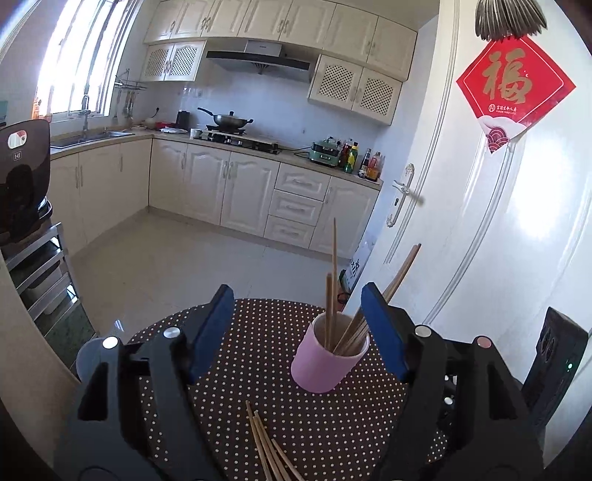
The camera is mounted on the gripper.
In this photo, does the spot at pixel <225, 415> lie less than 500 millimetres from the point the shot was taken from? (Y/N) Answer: Y
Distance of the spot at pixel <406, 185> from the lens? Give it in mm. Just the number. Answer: 726
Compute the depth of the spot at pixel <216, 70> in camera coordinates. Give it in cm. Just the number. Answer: 180.4
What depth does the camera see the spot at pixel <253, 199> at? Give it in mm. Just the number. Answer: 1818
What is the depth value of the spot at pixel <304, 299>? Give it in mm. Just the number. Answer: 1476
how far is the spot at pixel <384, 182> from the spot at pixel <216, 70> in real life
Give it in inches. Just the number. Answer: 76.7
